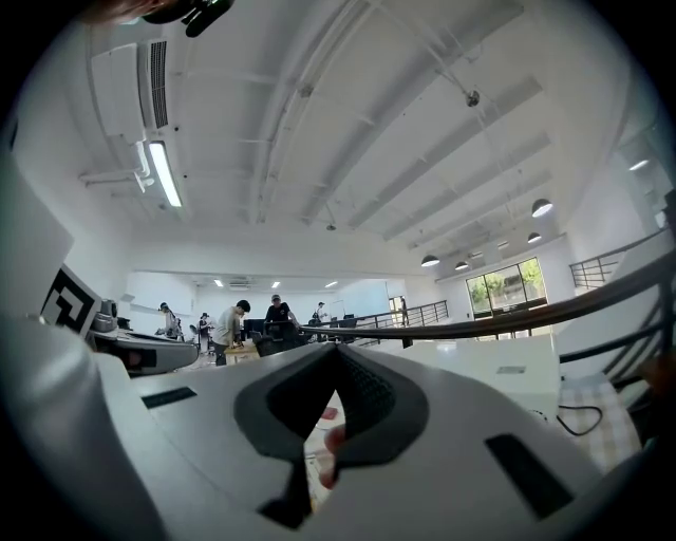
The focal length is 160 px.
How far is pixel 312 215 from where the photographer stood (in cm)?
376.2

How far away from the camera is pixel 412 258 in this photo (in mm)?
5722

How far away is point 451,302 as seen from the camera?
531.8 cm

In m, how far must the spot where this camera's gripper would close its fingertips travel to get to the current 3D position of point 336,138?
2.817

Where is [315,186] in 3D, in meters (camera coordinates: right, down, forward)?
(-0.484, -1.621, 3.009)

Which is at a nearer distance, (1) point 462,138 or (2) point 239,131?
(2) point 239,131

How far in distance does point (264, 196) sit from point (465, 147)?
3949 millimetres

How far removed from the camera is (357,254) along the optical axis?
4804 millimetres

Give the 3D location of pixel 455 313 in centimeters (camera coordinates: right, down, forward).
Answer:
(442.5, 177.6, 514.6)

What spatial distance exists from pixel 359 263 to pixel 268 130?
3895 mm

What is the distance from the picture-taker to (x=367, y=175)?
9.676 ft

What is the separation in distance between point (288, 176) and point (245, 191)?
88.4 centimetres

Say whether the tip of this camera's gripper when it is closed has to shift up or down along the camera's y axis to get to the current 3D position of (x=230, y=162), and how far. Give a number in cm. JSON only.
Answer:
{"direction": "up", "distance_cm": 170.4}

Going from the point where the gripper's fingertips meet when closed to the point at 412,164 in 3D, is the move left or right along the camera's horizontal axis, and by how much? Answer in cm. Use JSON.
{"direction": "right", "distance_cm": 147.1}

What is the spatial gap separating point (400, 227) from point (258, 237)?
409.7 cm

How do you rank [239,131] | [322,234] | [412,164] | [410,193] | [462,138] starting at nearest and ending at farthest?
[239,131] → [462,138] → [412,164] → [410,193] → [322,234]

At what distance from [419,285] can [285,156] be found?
554.6 cm

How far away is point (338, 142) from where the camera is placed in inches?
83.97

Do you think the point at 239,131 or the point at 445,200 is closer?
the point at 239,131

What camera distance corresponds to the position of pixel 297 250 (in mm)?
3981

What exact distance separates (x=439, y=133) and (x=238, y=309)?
14.762 feet

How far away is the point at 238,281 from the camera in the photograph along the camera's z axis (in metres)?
5.245

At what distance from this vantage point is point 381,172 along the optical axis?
9.533 ft

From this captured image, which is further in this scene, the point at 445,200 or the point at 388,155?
the point at 445,200

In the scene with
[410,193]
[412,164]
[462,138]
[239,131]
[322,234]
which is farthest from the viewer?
[322,234]

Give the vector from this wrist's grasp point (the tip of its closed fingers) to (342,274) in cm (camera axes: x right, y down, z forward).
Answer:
(10.7, 16.3, 439.9)

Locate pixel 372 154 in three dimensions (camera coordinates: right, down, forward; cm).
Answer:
(58.6, -198.0, 245.7)
